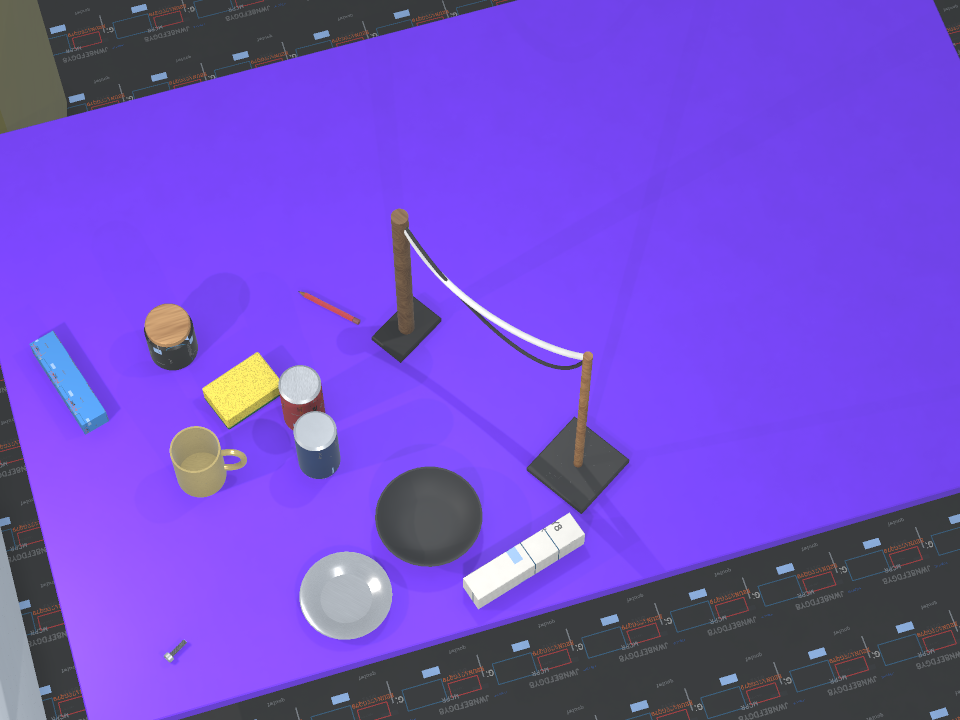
Report the depth value at the box at pixel column 69, row 382. -> About 3.92 meters
Estimate the distance from the camera to the jar at pixel column 170, row 337. -> About 3.89 meters
quick q: the mug at pixel column 201, row 461 under 2 meters from the cam? -> No
Out of the can at pixel column 300, row 393 and pixel column 386, row 663, which one is the farther away? -> Pixel column 386, row 663
